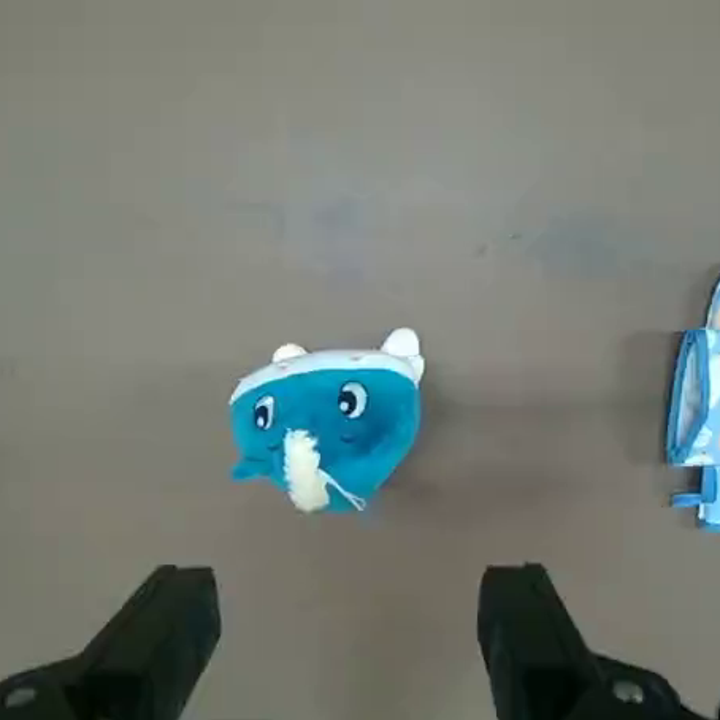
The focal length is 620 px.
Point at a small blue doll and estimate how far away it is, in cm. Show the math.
Position in the image: (379, 427)
Opposite edges: (231, 427), (420, 417)
Size in pixels = sqrt((420 - 231)^2 + (427 - 417)^2) = 189 px
Physical size ≈ 13.3 cm
Depth = focal length * physical size / size in pixels = 620 * 13.3 / 189 = 43.6 cm
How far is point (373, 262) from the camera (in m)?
0.562
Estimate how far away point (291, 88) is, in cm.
53.8
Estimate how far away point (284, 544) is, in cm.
61.0
